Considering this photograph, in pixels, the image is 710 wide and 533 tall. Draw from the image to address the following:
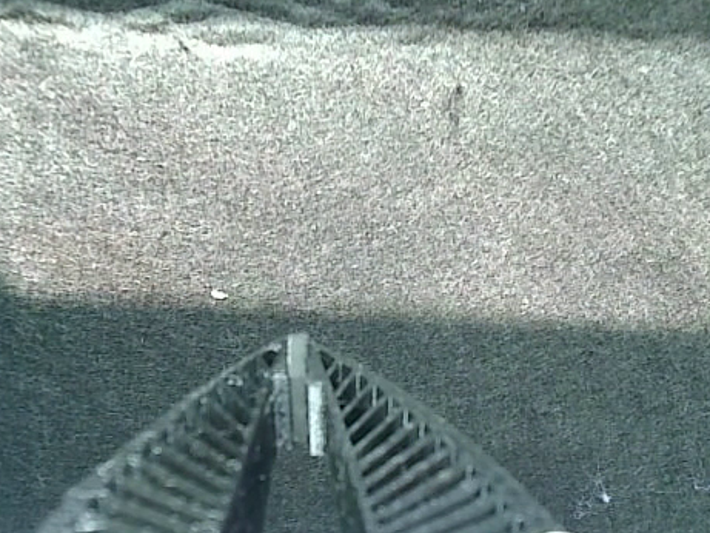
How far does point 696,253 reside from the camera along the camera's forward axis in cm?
20.1

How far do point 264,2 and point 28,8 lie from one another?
0.206ft

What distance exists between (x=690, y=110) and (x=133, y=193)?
15.7 cm

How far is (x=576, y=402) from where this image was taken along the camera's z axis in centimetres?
21.1

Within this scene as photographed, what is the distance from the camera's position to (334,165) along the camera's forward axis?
197mm

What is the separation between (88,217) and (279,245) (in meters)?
0.055

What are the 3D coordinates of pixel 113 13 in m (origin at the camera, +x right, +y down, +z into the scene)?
(-0.065, -0.068, 0.189)

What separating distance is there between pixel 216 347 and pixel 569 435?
110mm

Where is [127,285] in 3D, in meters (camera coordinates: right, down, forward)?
(-0.066, 0.006, 0.205)

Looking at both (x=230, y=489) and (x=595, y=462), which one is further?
(x=595, y=462)

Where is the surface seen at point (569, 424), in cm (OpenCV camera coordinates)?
(6.5, 4.8, 21.3)

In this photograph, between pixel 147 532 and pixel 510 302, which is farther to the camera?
pixel 510 302

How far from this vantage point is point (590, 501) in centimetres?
21.8

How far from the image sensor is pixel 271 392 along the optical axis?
0.408ft

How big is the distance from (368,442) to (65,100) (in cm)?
14.0

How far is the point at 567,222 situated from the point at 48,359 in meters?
0.157

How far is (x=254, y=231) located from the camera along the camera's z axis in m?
0.202

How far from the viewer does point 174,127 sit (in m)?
0.195

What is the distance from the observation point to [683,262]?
202mm

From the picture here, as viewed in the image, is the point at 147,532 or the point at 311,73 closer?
the point at 147,532

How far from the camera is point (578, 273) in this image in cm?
20.3
